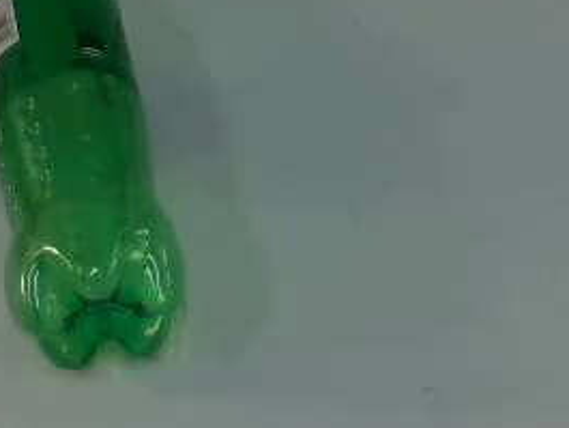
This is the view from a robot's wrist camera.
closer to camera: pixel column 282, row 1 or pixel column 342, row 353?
pixel column 342, row 353
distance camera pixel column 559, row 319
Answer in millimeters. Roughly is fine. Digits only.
488
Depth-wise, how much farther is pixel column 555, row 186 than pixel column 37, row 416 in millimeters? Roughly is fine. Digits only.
73
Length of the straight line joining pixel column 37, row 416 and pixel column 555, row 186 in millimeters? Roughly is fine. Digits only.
226
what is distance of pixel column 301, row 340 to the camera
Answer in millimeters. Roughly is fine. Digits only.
481
